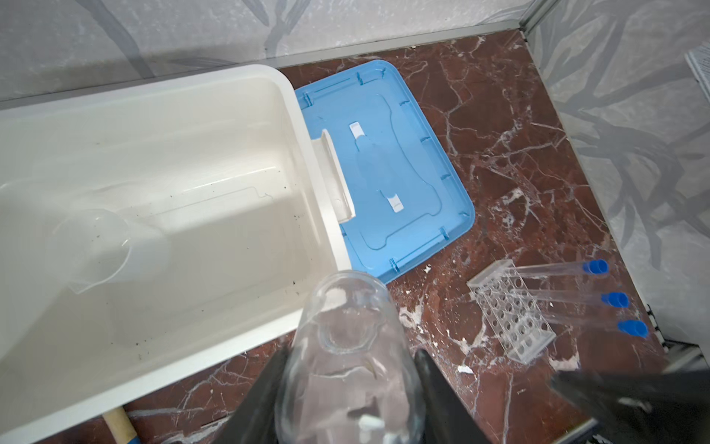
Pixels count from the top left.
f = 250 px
Query: how far away is the white bin at x=299, y=114 from the camera in this shot
Use inches.
Result: ~9.7 inches
Query: Distance of the point at x=139, y=236 from the lens? Use inches.
Result: ~13.8 inches
Query: Tell me the distance from the camera to the point at x=220, y=86. Use inches.
Result: ~9.5 inches
Query: What distance is there between the point at x=139, y=236 and the white bin at x=299, y=114? Use inches.
Result: ~11.6 inches
